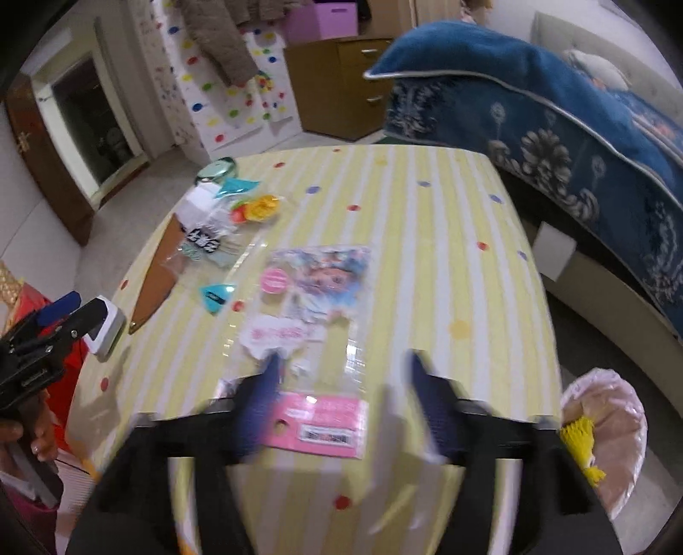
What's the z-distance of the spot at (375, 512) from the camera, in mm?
Around 104 mm.
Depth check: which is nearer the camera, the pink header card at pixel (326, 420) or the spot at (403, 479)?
The spot at (403, 479).
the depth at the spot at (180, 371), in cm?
Around 16.7 cm.
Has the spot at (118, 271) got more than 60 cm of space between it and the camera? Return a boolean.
True
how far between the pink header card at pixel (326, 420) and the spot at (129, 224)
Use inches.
Around 73.2 in.
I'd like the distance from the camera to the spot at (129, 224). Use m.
Around 1.256 m.
